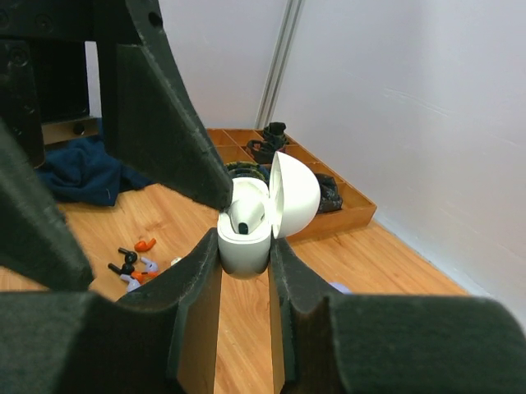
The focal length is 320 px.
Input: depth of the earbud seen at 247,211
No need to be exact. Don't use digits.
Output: twelve centimetres
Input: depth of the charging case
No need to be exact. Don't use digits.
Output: eleven centimetres
